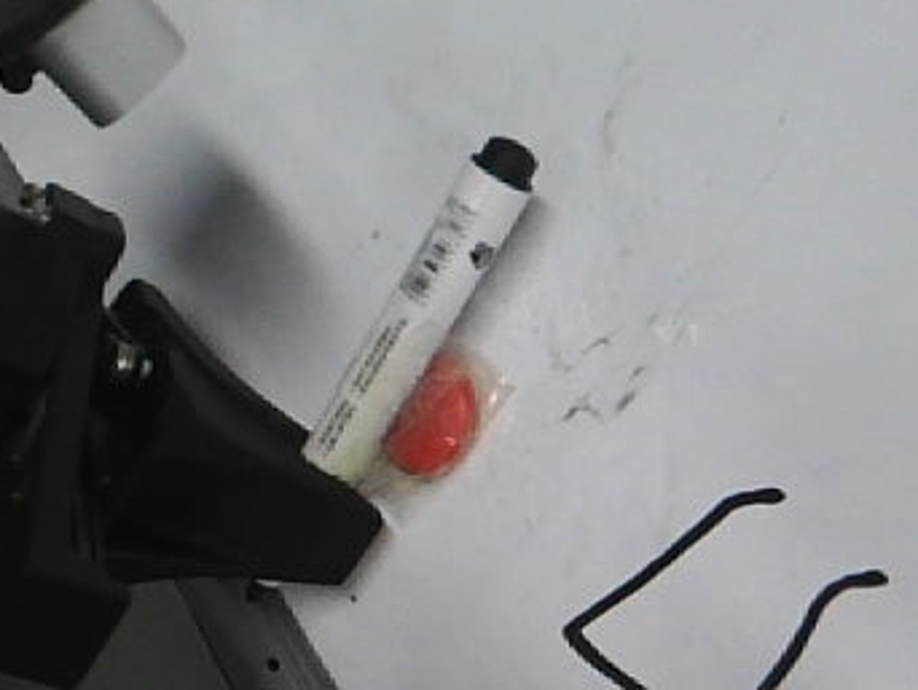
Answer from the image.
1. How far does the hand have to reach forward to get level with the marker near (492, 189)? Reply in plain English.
Along where the gripper points, the separation between its tips and the marker near (492, 189) is 18.7 centimeters.
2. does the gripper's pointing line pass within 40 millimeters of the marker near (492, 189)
yes
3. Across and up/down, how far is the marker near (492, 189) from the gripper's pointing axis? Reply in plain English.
The alignment correction needed for the marker near (492, 189) in the gripper's frame is 0.9 centimeters right and 2.1 centimeters down.
